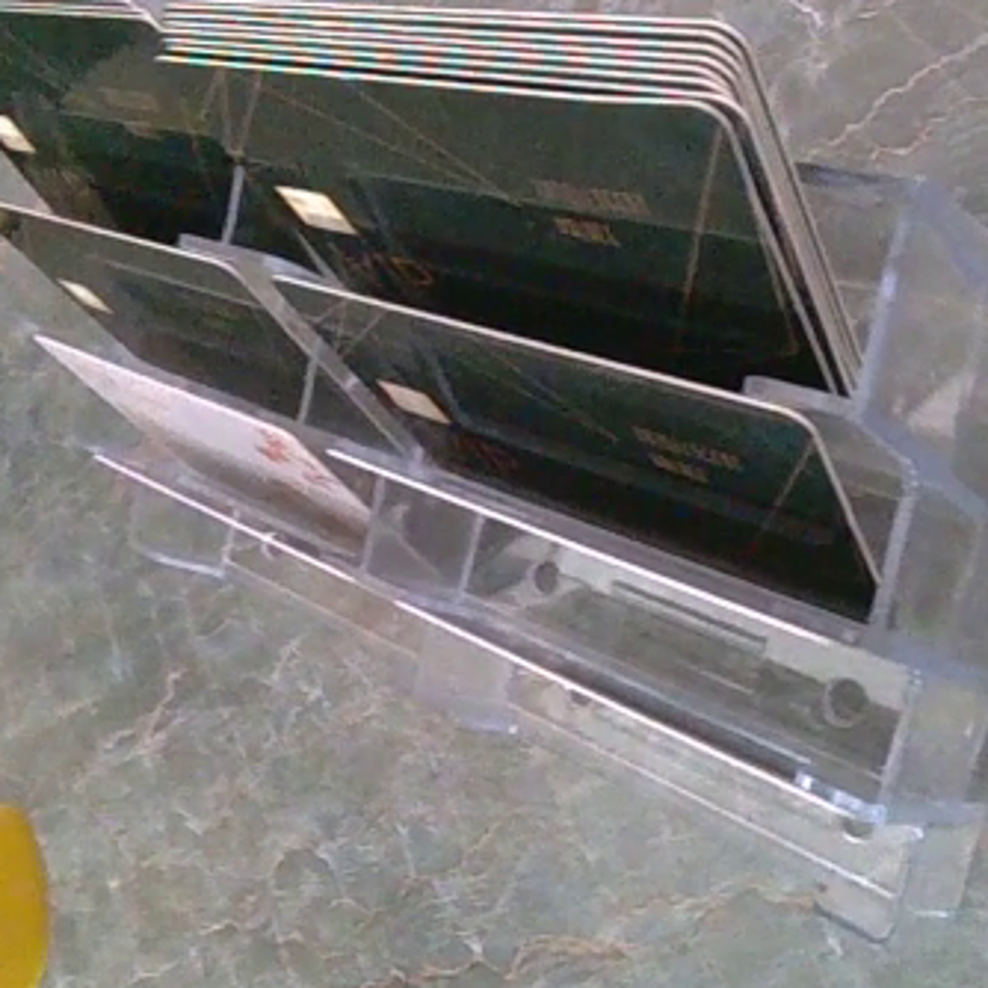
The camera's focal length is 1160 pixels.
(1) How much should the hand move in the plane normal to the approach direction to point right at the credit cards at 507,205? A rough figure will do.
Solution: 1 centimeter to the left, 4 centimeters up
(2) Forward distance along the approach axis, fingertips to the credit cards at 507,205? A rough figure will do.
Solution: 6 centimeters
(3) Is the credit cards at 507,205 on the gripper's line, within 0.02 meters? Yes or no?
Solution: No
